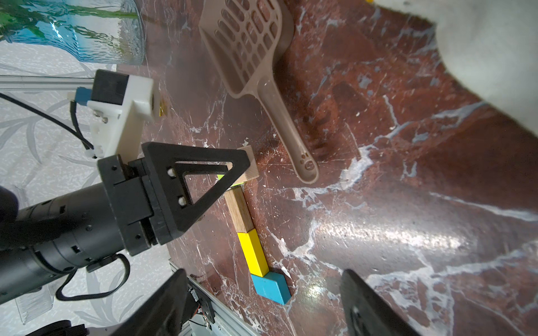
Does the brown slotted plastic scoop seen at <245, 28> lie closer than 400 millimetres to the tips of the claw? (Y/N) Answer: Y
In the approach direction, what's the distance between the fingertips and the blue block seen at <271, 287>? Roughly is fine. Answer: 9 centimetres ahead.
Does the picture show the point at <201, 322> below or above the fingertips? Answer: In the picture, the point at <201, 322> is below the fingertips.
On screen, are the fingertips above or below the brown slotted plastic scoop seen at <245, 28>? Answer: In the frame, the fingertips are below the brown slotted plastic scoop seen at <245, 28>.
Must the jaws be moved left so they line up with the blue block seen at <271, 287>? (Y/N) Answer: N
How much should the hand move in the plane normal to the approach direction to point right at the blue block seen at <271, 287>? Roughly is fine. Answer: Go 1 centimetre right and 15 centimetres down.
